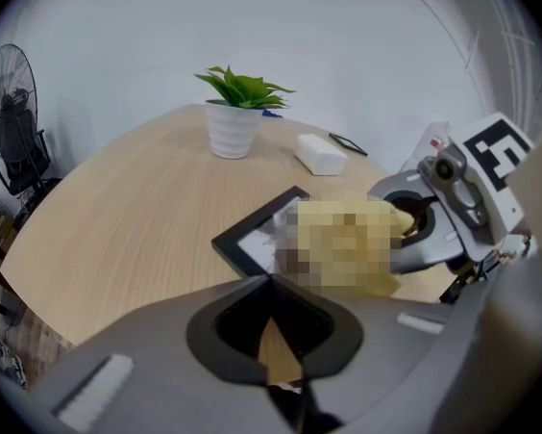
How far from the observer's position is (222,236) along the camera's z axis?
133 mm

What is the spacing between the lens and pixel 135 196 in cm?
13.9

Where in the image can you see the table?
[128, 220]

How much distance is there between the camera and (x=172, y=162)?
207 mm

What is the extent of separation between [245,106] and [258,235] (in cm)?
19.0

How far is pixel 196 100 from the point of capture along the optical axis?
639 mm

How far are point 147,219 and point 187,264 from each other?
0.238 feet

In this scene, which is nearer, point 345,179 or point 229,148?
point 229,148

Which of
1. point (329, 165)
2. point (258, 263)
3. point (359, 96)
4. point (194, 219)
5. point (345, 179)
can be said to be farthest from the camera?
point (359, 96)

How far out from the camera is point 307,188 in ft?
0.825

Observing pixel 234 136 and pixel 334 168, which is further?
pixel 334 168

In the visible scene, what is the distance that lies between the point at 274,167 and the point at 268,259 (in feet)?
0.641

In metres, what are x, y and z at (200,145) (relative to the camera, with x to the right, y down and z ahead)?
(-0.152, -0.153, 0.270)

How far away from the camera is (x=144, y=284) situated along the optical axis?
0.089 m

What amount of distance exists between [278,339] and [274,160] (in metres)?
0.299

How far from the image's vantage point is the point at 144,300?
81 millimetres

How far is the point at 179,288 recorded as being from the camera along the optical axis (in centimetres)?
9.8

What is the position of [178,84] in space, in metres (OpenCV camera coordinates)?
(-0.532, -0.762, 0.545)
